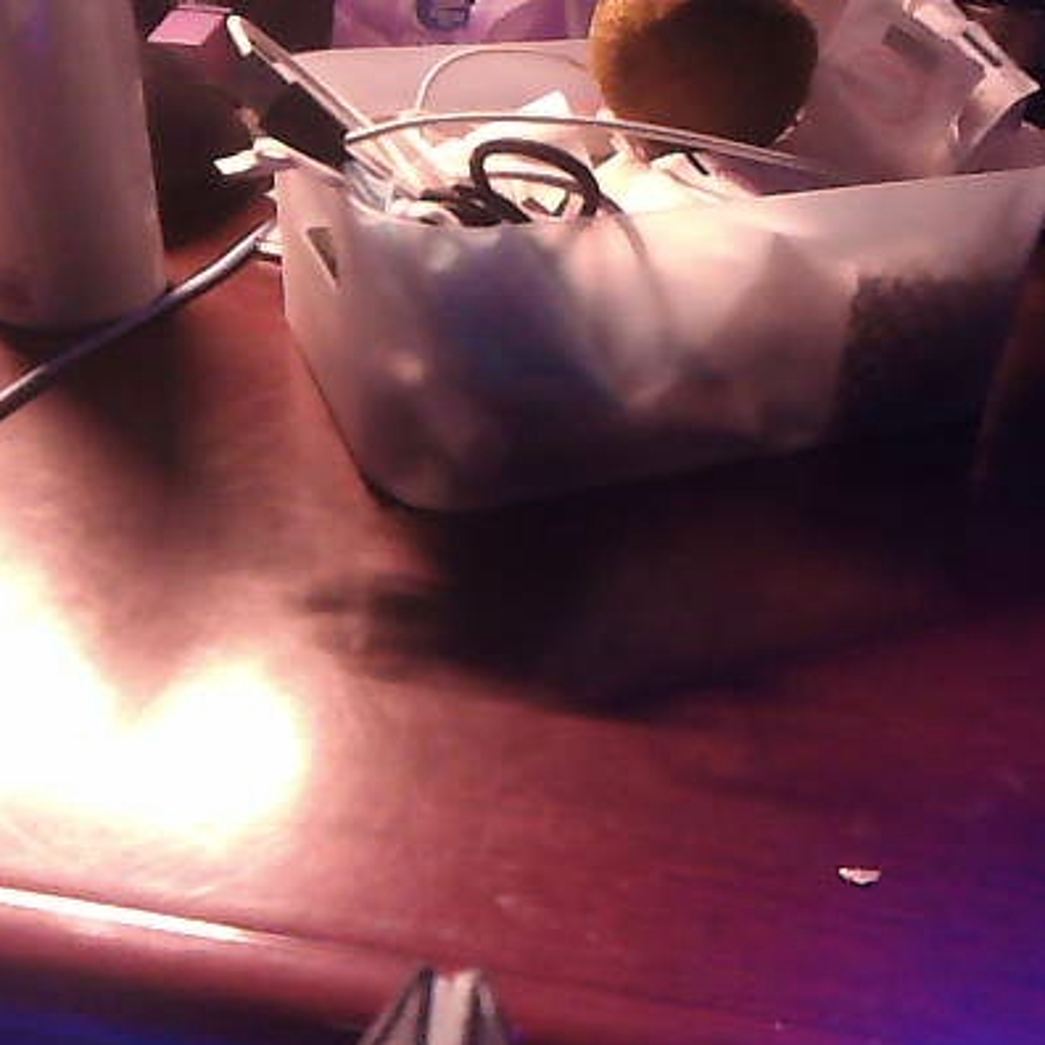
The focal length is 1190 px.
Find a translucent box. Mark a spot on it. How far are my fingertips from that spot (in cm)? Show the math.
Where the fingertips would meet: pixel (449, 990), depth ≈ 9.5 cm
Translucent box: pixel (500, 362), depth ≈ 31.0 cm
Forward = object depth − fingertip depth = 31.0 − 9.5 = 21.5 cm
Right of the fingertips ≈ -0.8 cm
Down from the fingertips ≈ -7.6 cm
Distance = √(forward² + right² + down²) = √(21.5² + (-0.8)² + (-7.6)²) = 22.8 cm
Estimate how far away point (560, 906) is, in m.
0.234
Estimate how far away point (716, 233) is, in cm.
31.3
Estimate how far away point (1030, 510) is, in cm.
35.5
